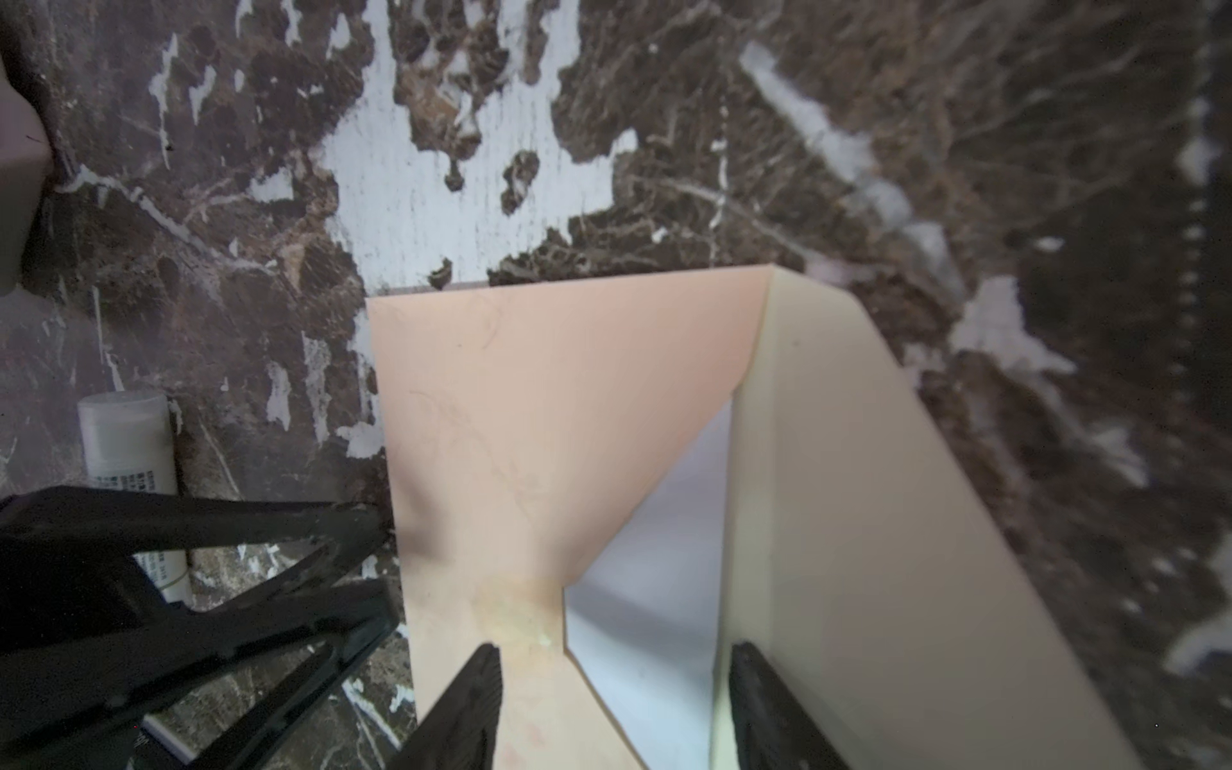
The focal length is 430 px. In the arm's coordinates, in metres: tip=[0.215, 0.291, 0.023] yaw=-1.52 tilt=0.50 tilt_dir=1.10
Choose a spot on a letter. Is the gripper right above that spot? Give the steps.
Letter: pixel (653, 568)
Going straight down, the gripper lands at: (628, 597)
Gap right in the picture ≈ 0.005 m
Gap up in the picture ≈ 0.009 m
Picture right, in the arm's axes = (cos(yaw), sin(yaw)) = (cos(-1.52), sin(-1.52)) = (0.051, -0.999)
Picture up, in the arm's axes = (-sin(yaw), cos(yaw)) = (0.999, 0.051)
Move = gap right × picture right + gap up × picture up = 0.005 × (0.051, -0.999) + 0.009 × (0.999, 0.051) = (0.009, -0.005) m
Target = tip + move = (0.215, 0.291) + (0.009, -0.005) = (0.224, 0.286) m
Distance to move = √(0.009² + (-0.005)²) = 0.010 m
Lined up (within 0.02 m)? 0.010 < 0.02, so yes
